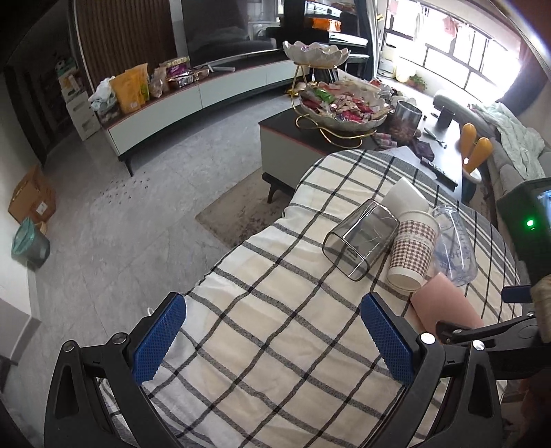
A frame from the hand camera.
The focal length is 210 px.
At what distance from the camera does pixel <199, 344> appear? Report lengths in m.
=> Approximately 0.211 m
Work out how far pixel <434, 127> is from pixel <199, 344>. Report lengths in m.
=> Approximately 1.272 m
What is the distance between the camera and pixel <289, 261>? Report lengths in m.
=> Approximately 0.272 m
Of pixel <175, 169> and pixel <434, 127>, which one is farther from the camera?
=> Pixel <175, 169>
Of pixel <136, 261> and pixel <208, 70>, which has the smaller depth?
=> Pixel <136, 261>
